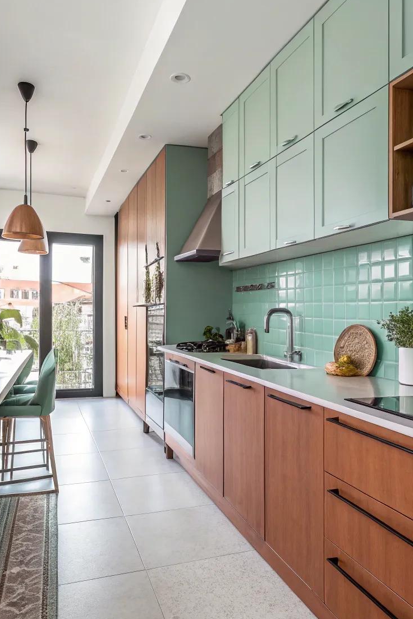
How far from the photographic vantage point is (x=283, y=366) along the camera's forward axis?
123 inches

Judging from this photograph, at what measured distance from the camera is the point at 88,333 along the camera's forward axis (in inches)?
271

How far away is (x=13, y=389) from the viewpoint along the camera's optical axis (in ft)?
13.1

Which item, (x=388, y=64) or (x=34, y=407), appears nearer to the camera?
(x=388, y=64)

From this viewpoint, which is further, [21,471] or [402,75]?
[21,471]

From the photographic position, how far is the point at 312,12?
2360 millimetres

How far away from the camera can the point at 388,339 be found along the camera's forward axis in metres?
2.21

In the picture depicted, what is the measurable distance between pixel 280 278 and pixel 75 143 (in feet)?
9.08

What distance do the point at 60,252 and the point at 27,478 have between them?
3984 millimetres

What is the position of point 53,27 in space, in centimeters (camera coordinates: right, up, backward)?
(-92, 170, -293)

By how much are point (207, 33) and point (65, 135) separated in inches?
98.2

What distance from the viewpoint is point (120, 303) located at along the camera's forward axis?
6.57m

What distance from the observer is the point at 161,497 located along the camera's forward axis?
306cm

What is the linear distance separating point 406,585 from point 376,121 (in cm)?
164

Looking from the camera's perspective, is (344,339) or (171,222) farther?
(171,222)

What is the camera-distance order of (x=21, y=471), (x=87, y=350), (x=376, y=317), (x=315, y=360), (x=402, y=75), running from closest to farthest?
(x=402, y=75) → (x=376, y=317) → (x=315, y=360) → (x=21, y=471) → (x=87, y=350)

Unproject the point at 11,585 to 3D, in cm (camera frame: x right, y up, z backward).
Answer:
(-85, -120, -207)

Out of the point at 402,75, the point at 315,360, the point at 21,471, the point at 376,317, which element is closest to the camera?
the point at 402,75

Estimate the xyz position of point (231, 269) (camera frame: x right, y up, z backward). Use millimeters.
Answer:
(219, 346, -4236)

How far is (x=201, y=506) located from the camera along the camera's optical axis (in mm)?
2929

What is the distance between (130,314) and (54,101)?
8.51 ft

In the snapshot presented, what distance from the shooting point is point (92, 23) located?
2897 mm

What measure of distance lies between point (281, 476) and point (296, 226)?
4.15ft
